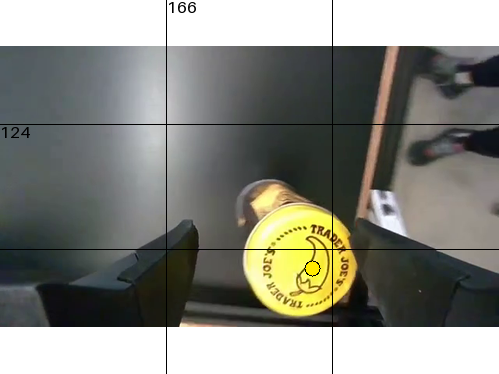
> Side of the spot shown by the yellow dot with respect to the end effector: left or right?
right
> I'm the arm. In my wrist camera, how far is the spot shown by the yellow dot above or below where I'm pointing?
1.2 cm down
